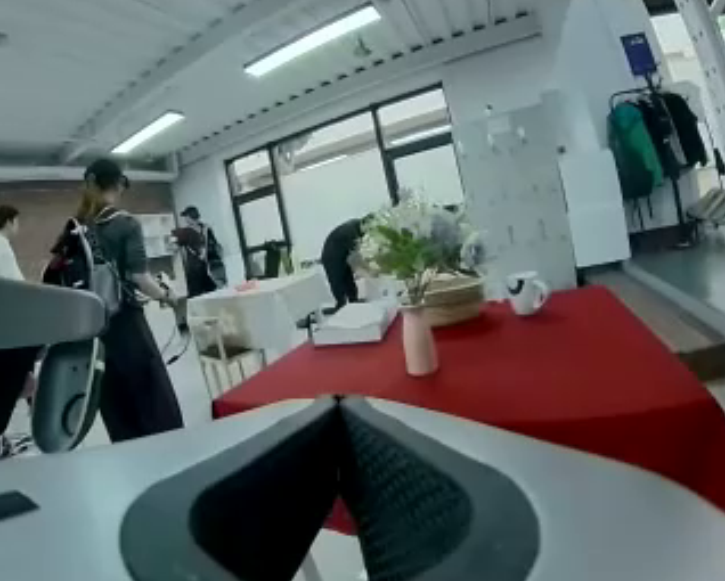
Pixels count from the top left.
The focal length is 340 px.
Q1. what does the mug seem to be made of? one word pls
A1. Ceramic

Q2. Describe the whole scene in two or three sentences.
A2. A red-covered table stands in front of the gripper, with a pale vase of flowers, a basket, a white boxy item and a mug on it. Behind it, several people are standing or bending over in a bright room with a large window and another table with a light cover. Clothes hang on a rack at the right.

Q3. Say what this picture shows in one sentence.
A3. A gripper's view of a red table with flowers in a vase, with people in a bright room behind it.

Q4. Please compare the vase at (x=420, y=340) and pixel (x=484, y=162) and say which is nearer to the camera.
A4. The vase at (x=420, y=340)

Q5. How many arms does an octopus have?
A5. An octopus has eight arms.

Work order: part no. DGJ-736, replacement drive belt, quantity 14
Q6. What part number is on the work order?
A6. The part number is DGJ-736.

